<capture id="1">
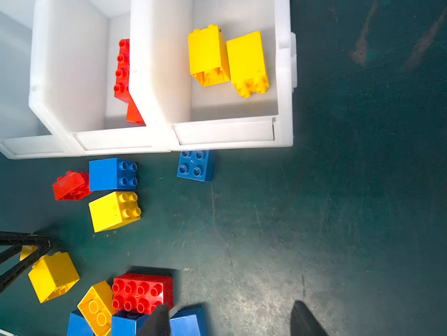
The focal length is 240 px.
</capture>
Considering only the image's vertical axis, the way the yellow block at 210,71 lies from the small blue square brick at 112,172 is up.
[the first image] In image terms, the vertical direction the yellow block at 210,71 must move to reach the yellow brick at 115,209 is down.
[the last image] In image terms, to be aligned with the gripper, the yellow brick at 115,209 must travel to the right.
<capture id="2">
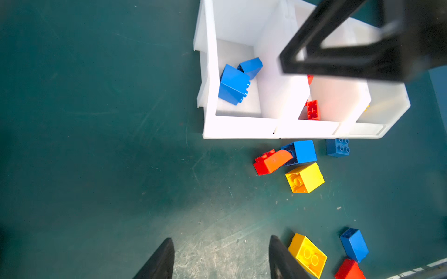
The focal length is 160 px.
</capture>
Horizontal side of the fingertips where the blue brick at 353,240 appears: right
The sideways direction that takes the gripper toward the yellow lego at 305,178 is right.
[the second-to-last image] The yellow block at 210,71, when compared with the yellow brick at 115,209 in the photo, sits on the right.
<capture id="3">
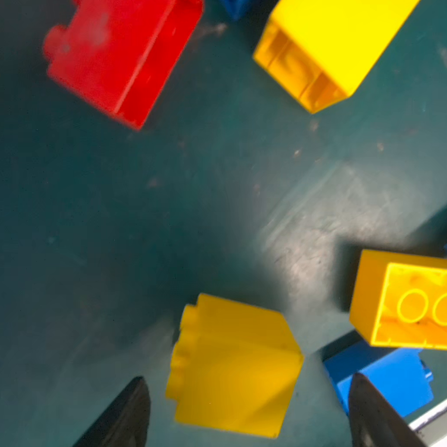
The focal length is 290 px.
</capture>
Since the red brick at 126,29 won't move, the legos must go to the left in the image to meet it.
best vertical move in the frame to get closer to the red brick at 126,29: up
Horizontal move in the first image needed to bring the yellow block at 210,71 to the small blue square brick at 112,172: left.
